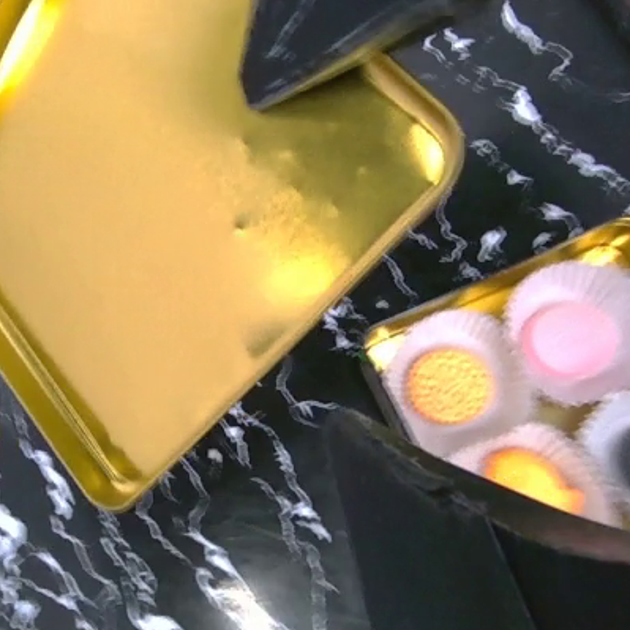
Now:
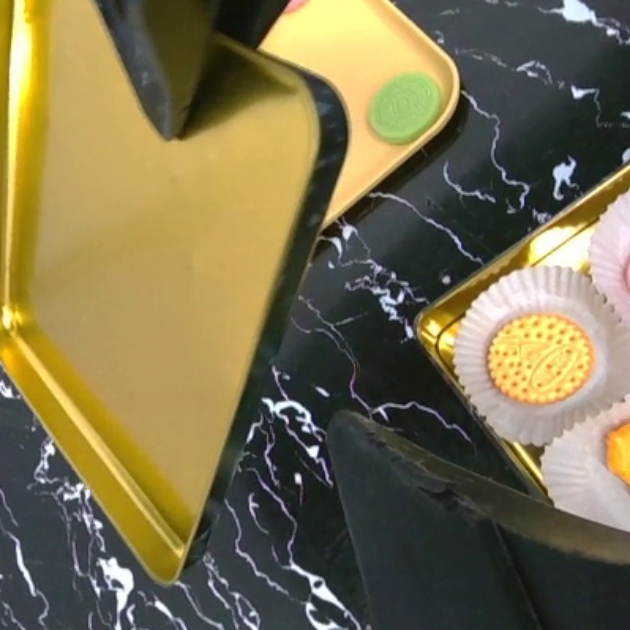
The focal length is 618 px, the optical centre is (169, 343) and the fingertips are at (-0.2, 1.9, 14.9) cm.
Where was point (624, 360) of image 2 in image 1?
[514, 401]
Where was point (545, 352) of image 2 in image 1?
[454, 382]
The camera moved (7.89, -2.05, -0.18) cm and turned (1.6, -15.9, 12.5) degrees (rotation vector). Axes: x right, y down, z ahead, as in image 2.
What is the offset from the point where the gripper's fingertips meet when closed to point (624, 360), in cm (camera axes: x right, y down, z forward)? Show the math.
In image 1: (514, 401)
Lens distortion: small
With the camera's turn undone = (514, 401) rotated by (-1.6, 15.9, -12.5) degrees = (796, 318)
Disparity in x = 796 - 624 = 172 px
Pixels from centre = 796 - 169 = 627 px
Depth = (focal length · move right - pixels from centre · move ahead) / disparity = (618 · 7.89 - 627 · (-0.18)) / 172 = (4876.02 - (-112.86)) / 172 = 4988.88 / 172 = 29.0 cm
Right of the camera ≈ 21.7 cm
Down from the camera ≈ 0.8 cm
From the fingertips = (right, down, depth) - fingertips = (21.7, 0.8, 29.0) - (-0.2, 1.9, 14.9) = (21.9, -1.1, 14.1) cm
Between the fingers? no
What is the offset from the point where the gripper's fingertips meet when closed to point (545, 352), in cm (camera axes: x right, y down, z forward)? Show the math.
In image 1: (454, 382)
Lens distortion: small
With the camera's turn undone = (454, 382) rotated by (-1.6, 15.9, -12.5) degrees = (703, 312)
Disparity in x = 703 - 545 = 158 px
Pixels from centre = 703 - 169 = 534 px
Depth = (focal length · move right - pixels from centre · move ahead) / disparity = (618 · 7.89 - 534 · (-0.18)) / 158 = (4876.02 - (-96.12)) / 158 = 4972.14 / 158 = 31.5 cm
Right of the camera ≈ 19.4 cm
Down from the camera ≈ 0.5 cm
From the fingertips = (right, down, depth) - fingertips = (19.4, 0.5, 31.5) - (-0.2, 1.9, 14.9) = (19.6, -1.4, 16.6) cm
Between the fingers? no
